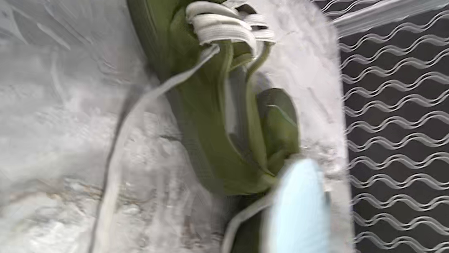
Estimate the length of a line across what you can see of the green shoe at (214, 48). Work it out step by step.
True span ≈ 10.5 cm
Edge pixels: (156, 73), (265, 27)
Span in the image = sqrt((265 - 156)^2 + (73 - 27)^2) = 118 px
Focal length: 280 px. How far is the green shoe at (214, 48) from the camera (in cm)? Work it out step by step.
Distance from the camera = focal length * true span / span in the image = 280 * 10.5 / 118 = 24.9 cm
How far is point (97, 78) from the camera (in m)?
0.220
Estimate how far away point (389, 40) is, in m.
0.695
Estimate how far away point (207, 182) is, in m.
0.276
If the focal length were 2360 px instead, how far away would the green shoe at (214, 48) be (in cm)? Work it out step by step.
Distance from the camera = focal length * true span / span in the image = 2360 * 10.5 / 118 = 210.0 cm
